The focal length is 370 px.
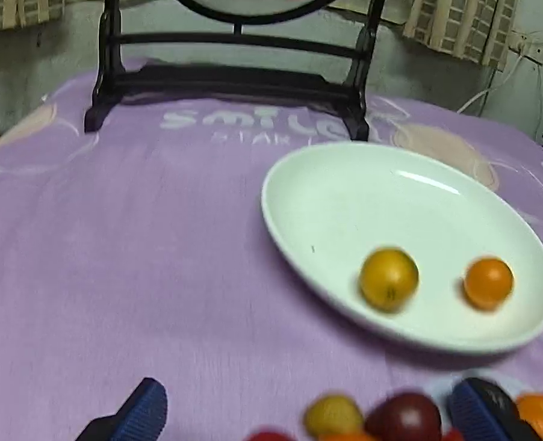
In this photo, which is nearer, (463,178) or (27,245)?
(27,245)

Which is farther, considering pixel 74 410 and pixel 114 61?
pixel 114 61

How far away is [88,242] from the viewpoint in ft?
0.816

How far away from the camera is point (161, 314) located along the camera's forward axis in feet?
0.690

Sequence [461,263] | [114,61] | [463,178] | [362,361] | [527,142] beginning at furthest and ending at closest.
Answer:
[527,142]
[114,61]
[463,178]
[461,263]
[362,361]

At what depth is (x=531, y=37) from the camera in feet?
3.096

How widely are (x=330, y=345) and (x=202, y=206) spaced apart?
6.15 inches

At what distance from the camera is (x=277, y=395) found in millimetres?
178

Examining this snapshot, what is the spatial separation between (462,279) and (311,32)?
956 millimetres

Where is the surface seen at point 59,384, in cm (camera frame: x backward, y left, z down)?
(-16.1, 11.7, 8.2)

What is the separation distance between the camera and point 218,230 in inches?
11.02

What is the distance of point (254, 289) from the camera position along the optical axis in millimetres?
237

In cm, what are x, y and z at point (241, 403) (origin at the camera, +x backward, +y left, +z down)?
(-17.2, 1.7, 9.2)

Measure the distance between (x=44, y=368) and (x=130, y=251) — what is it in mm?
104

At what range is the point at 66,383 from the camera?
6.42 inches

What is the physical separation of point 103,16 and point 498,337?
0.535 m

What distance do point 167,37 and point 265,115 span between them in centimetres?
17.1

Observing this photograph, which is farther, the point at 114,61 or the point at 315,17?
the point at 315,17

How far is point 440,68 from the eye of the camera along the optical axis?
3.431 feet

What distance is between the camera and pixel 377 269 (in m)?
0.214

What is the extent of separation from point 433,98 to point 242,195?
1.043 m

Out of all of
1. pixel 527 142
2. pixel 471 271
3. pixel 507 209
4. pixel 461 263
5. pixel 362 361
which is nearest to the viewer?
pixel 362 361

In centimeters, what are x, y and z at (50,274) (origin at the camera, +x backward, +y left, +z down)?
(-21.9, 15.2, 3.1)
